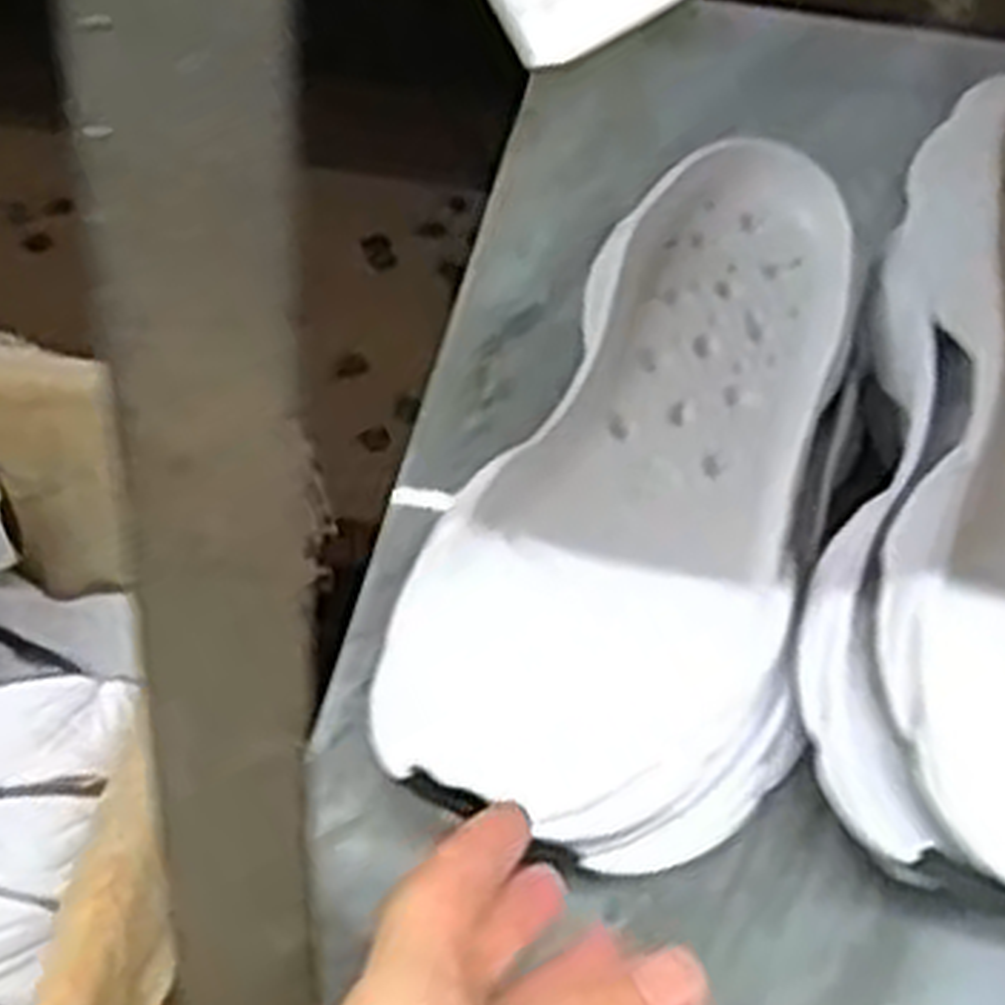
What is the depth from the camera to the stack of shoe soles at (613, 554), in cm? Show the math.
Edges: (830, 177), (529, 825)
Actual size across the line of sight: about 23.1 cm
Apparent size = sqrt((830 - 529)^2 + (825 - 177)^2) = 714 px
Focal length: about 1670 px
Depth = focal length * actual size / apparent size = 1670 * 23.1 / 714 = 54.0 cm
